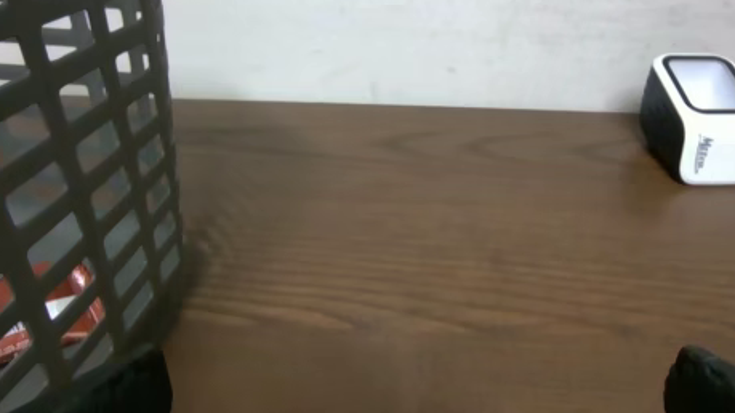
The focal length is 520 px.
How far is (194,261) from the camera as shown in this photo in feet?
1.27

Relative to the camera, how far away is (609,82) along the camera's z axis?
564 mm

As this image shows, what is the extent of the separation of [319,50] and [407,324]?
0.36 metres

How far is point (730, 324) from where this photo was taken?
0.31m

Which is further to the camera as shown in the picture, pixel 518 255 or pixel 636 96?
pixel 636 96

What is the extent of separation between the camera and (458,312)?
1.092 ft

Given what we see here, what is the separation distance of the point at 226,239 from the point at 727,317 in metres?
0.35

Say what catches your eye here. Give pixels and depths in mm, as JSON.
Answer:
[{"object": "scanner", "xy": [710, 127], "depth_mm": 418}]

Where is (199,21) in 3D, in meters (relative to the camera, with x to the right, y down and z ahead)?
(-0.182, -0.202, 0.580)

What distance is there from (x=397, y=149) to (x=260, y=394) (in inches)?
11.43

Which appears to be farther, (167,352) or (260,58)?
(260,58)

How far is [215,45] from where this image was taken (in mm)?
595

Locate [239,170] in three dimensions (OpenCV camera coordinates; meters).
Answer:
(-0.116, -0.034, 0.491)

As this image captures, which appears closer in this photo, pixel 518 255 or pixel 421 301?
pixel 421 301

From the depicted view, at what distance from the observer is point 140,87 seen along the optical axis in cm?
25.0

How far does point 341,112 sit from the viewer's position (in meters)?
0.59

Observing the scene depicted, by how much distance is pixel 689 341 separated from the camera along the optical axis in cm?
30.3

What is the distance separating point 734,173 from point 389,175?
1.025 feet
